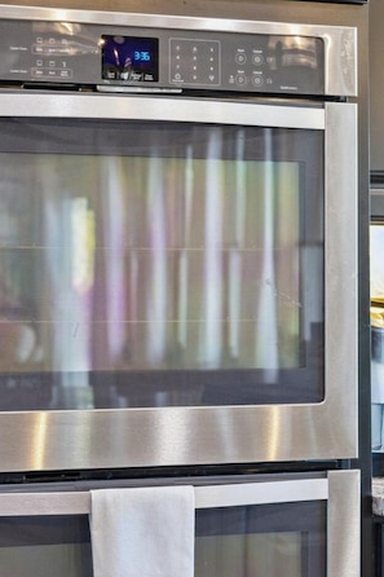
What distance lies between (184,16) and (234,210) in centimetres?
33

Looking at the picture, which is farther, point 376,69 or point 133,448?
point 376,69

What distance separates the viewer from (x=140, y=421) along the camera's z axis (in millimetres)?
1810

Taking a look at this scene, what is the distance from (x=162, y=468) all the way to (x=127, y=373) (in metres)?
0.17

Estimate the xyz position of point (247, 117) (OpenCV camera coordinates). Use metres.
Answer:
(0.09, -0.28, 1.88)

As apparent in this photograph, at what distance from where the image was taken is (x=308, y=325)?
1.88 meters

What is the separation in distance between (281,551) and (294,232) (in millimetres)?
538

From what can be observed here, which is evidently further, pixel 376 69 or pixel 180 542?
pixel 376 69

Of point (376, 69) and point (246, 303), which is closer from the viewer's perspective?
point (246, 303)

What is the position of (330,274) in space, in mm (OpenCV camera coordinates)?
(233, -23, 1884)

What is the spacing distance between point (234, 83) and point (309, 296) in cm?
38

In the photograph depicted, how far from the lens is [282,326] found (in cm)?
187

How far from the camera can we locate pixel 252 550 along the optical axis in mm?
1841

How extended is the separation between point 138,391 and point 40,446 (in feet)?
0.59

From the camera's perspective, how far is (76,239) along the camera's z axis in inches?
71.6

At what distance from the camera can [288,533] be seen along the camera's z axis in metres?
1.85

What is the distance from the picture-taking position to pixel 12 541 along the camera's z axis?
1.76 m

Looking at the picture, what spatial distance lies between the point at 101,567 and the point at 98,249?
505 mm

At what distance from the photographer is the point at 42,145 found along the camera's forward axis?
1820mm

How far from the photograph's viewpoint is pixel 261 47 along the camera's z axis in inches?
74.8

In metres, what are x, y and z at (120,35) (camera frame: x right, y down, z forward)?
(-0.11, -0.41, 1.85)
